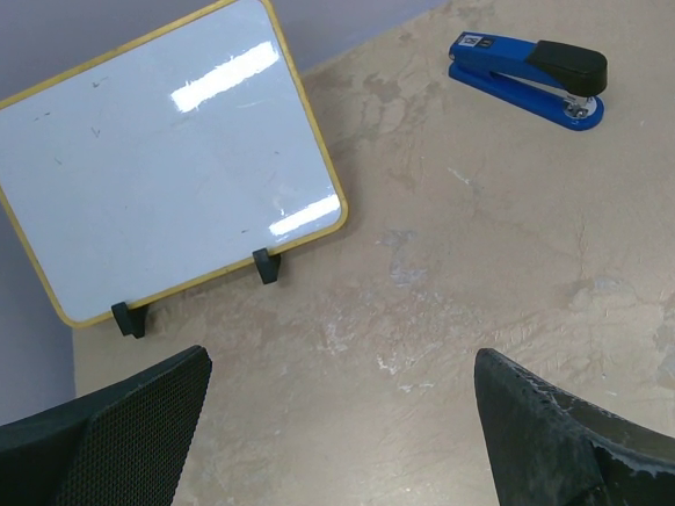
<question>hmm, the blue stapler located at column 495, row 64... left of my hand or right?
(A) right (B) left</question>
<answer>(A)</answer>
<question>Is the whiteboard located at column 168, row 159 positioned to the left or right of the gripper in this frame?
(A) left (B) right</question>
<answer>(A)</answer>
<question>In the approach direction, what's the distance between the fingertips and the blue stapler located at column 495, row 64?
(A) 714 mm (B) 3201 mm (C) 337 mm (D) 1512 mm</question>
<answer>(C)</answer>
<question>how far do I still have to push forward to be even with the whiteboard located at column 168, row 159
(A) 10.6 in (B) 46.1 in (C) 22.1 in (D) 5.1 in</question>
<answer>(A)</answer>
